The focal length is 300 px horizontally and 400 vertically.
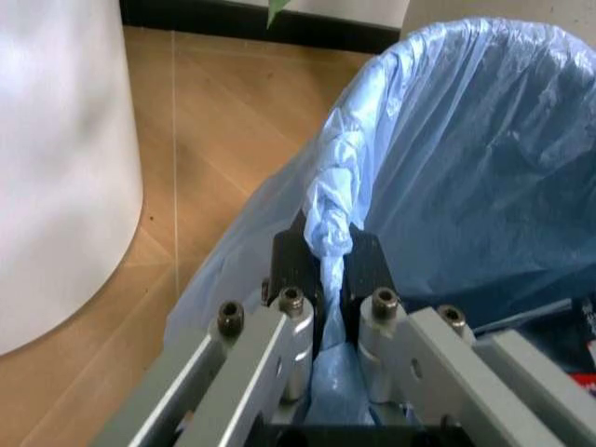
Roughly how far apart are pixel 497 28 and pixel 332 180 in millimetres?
120

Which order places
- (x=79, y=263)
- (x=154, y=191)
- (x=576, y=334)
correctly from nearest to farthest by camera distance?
(x=576, y=334) → (x=79, y=263) → (x=154, y=191)

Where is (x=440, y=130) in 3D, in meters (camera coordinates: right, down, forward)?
(0.086, -0.043, 0.179)

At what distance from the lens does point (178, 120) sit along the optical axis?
0.568 metres

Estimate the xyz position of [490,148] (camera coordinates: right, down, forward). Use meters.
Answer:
(0.122, -0.037, 0.188)

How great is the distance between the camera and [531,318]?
20.4 centimetres

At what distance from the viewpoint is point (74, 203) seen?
0.302 meters

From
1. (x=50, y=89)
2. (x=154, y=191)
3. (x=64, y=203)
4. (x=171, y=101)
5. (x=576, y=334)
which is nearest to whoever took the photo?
(x=576, y=334)

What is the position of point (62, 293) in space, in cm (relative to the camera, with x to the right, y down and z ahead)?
(-27.2, 5.9, 34.8)

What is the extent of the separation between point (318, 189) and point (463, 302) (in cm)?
19.7

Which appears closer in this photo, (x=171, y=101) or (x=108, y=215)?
(x=108, y=215)

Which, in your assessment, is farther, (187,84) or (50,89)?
(187,84)

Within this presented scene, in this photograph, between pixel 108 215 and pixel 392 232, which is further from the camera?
pixel 108 215

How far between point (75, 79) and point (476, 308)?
36.0 centimetres

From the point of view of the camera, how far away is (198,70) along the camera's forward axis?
2.106 feet

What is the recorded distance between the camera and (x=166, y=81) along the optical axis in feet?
1.977

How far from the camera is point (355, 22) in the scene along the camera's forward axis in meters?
0.775

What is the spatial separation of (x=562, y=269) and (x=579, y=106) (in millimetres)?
81

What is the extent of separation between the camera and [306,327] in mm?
92

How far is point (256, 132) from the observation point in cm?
60.5

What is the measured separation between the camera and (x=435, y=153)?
0.622ft

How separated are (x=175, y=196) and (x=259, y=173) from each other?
0.493ft

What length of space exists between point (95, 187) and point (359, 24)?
695 mm
